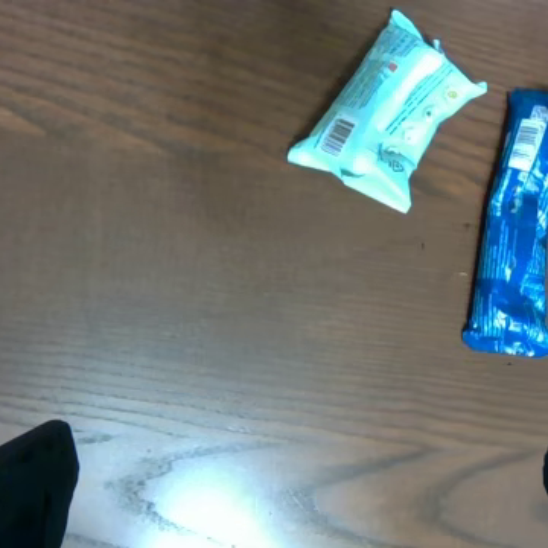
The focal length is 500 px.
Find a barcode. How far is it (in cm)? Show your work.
Position in the image: (337, 136)
Endpoints: (329, 153), (346, 119)
Apparent size = sqrt((346 - 329)^2 + (153 - 119)^2) = 38 px
True size ≈ 2.4 cm
Depth = focal length * true size / apparent size = 500 * 2.4 / 38 = 31.6 cm
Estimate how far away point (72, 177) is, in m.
0.306
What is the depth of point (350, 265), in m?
0.342
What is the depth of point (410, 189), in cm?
35.3
